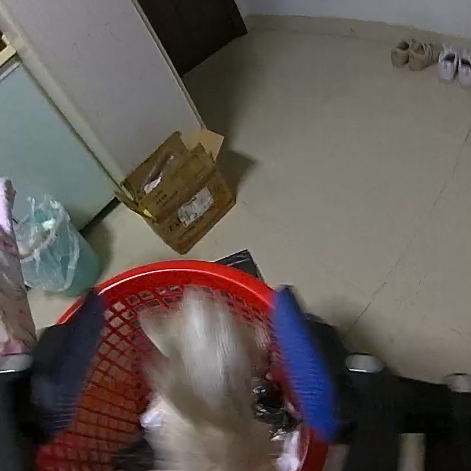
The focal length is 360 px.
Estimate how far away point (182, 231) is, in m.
1.091
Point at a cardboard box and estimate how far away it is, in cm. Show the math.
Pixel: (178, 189)
Edges: (148, 223), (218, 153)
Apparent size = sqrt((218 - 148)^2 + (223 - 153)^2) = 99 px
True size: about 29.2 cm
Distance from the camera = focal length * true size / apparent size = 360 * 29.2 / 99 = 106.2 cm
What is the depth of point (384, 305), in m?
0.741
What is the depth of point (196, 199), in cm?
107.1
